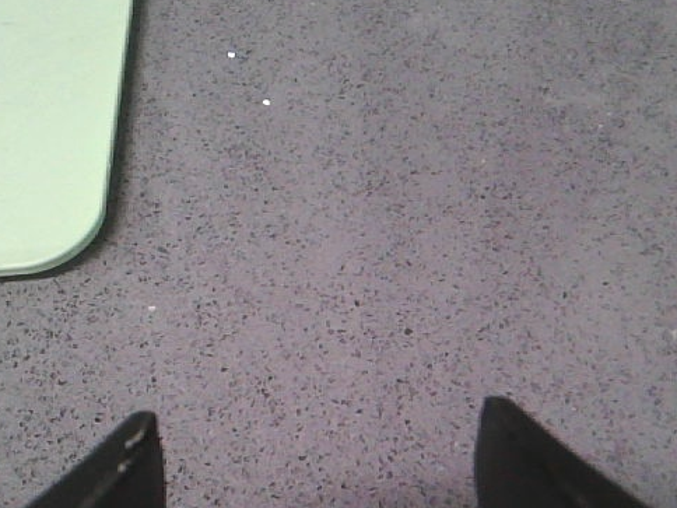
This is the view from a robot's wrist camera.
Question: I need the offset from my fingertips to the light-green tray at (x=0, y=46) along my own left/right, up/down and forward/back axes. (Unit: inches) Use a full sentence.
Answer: Go 7.9 inches to the left, 1.9 inches up and 13.8 inches forward.

